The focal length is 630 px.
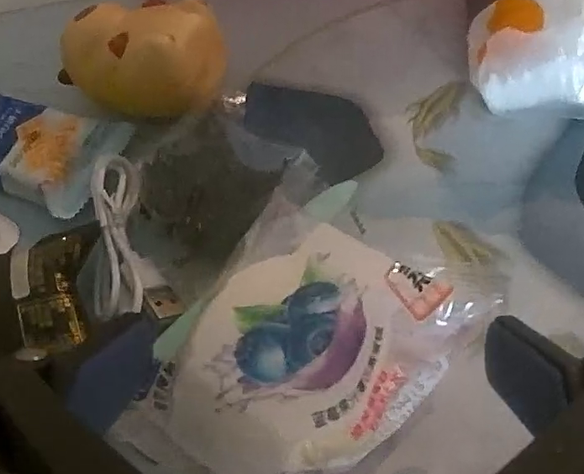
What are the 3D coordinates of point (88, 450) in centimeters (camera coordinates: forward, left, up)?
(6.9, 2.4, -2.5)

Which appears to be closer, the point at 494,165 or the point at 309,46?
the point at 494,165

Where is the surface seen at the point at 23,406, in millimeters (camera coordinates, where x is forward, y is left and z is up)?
(78, 36, -24)

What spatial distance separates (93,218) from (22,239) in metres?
0.032

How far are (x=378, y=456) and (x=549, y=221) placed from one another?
10.1 centimetres

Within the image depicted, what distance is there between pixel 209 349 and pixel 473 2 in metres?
0.192

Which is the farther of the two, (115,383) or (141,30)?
(141,30)

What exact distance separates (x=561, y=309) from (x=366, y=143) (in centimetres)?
9.8

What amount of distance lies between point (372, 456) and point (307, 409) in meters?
0.045

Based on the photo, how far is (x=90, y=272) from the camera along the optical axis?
0.639ft

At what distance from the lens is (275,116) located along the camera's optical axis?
25.3 centimetres

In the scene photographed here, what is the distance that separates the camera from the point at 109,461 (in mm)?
67

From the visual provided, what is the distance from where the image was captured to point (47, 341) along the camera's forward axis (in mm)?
176

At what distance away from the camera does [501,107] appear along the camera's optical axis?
0.231 m

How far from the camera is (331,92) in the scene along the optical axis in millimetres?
256

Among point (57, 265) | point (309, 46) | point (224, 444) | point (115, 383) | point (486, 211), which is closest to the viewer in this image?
point (115, 383)

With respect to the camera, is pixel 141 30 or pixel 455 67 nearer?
pixel 141 30

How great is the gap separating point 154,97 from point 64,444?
0.179m

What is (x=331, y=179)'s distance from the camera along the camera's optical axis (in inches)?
9.07

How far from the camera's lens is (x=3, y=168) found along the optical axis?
0.781 feet

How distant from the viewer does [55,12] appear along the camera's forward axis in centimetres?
32.6

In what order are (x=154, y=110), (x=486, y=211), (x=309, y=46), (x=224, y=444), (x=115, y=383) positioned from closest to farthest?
(x=115, y=383) → (x=224, y=444) → (x=486, y=211) → (x=154, y=110) → (x=309, y=46)

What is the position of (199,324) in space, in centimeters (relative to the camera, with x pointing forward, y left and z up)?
(15.4, 2.3, -2.2)
